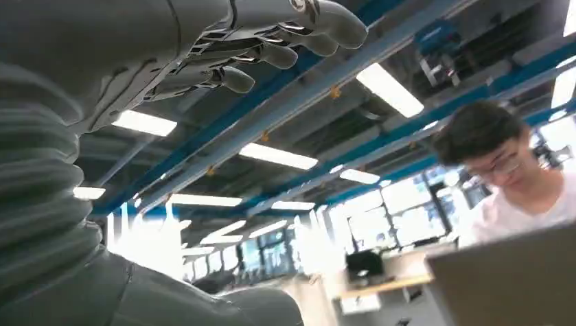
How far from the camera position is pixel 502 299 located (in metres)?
0.27

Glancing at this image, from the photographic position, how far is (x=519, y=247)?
0.26 metres

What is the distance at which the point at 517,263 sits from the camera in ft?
0.86

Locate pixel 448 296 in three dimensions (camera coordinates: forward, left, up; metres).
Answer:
(0.295, -0.164, -0.136)

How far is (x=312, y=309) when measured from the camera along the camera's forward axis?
2.035ft

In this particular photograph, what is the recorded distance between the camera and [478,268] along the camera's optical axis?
27.9 cm

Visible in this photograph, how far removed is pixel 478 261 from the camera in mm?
279

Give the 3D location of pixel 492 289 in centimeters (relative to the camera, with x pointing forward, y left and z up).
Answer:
(27.4, -19.6, -12.1)

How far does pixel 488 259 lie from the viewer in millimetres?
274

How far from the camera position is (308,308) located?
61.4 cm

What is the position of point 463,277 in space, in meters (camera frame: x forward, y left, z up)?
(0.288, -0.175, -0.114)

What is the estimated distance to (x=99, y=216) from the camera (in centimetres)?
368.5
